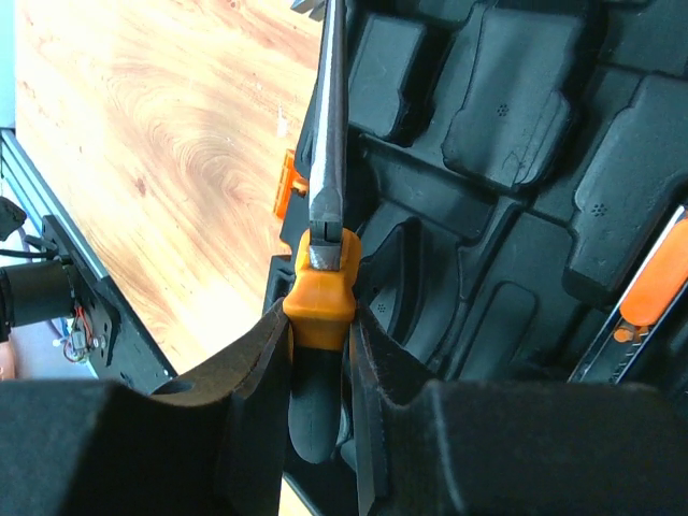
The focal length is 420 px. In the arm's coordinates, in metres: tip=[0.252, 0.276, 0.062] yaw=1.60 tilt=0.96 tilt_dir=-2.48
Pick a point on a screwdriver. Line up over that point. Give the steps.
Screwdriver: pixel (318, 305)
Where the gripper would land: (366, 296)
Offset right in the picture ≈ 0.017 m, after correcting for the viewing angle (in raw pixels, the point is left of the landing spot)
Offset up in the picture ≈ 0.008 m, after correcting for the viewing angle (in raw pixels, the point is below the landing spot)
Picture right, in the arm's axes = (cos(yaw), sin(yaw)) = (cos(1.60), sin(1.60)) = (-0.029, 1.000)
Picture up, in the arm's axes = (-sin(yaw), cos(yaw)) = (-1.000, -0.029)
Move = offset right × picture right + offset up × picture up = 0.017 × (-0.029, 1.000) + 0.008 × (-1.000, -0.029) = (-0.008, 0.017) m
Target = tip + move = (0.252, 0.276) + (-0.008, 0.017) = (0.244, 0.293) m
Distance to move = √((-0.008)² + 0.017²) = 0.019 m
Lined up to begin with (within 0.02 m)? 0.019 < 0.02, so yes
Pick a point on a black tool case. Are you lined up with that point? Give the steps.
Black tool case: pixel (517, 176)
Where the gripper would land: (366, 296)
Offset right in the picture ≈ 0.057 m
Offset up in the picture ≈ 0.045 m
Picture right, in the arm's axes = (cos(yaw), sin(yaw)) = (cos(1.60), sin(1.60)) = (-0.029, 1.000)
Picture up, in the arm's axes = (-sin(yaw), cos(yaw)) = (-1.000, -0.029)
Move = offset right × picture right + offset up × picture up = 0.057 × (-0.029, 1.000) + 0.045 × (-1.000, -0.029) = (-0.047, 0.056) m
Target = tip + move = (0.252, 0.276) + (-0.047, 0.056) = (0.205, 0.332) m
Distance to move = √((-0.047)² + 0.056²) = 0.073 m
Lined up (within 0.02 m)? 0.073 ≥ 0.02, so no
